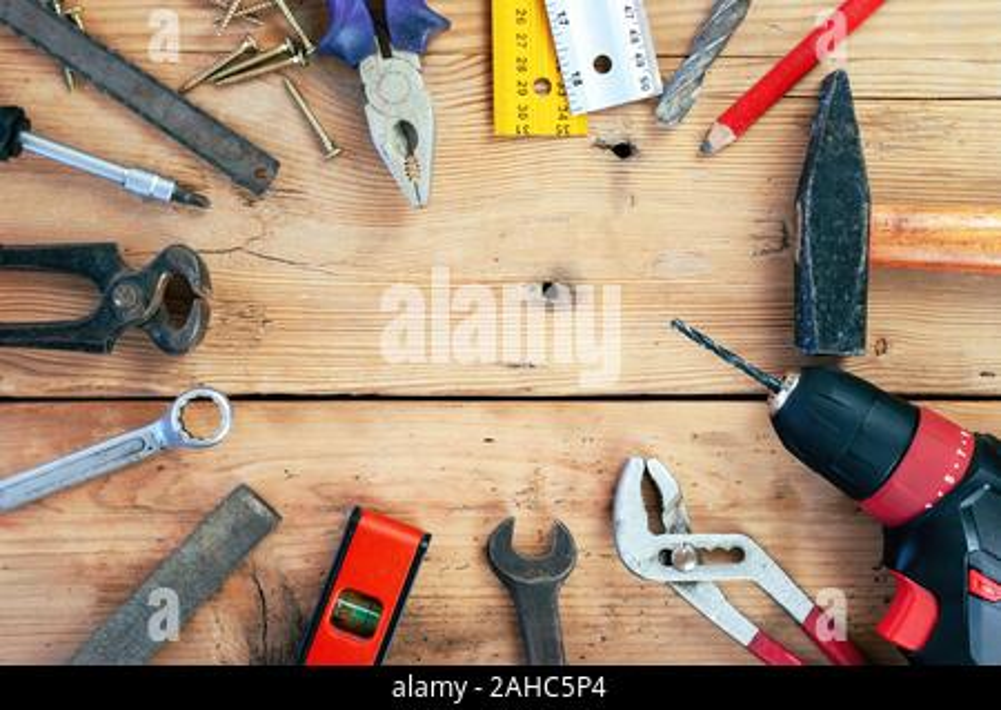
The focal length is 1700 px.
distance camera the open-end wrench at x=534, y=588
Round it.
Roughly 67 cm.

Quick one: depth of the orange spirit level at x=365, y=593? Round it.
I'd say 66 cm.

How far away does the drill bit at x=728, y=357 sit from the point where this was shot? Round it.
I'd say 65 cm.

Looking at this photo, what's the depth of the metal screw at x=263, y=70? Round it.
Maybe 66 cm.

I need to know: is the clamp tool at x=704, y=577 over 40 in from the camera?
No

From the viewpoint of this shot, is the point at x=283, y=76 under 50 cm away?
No

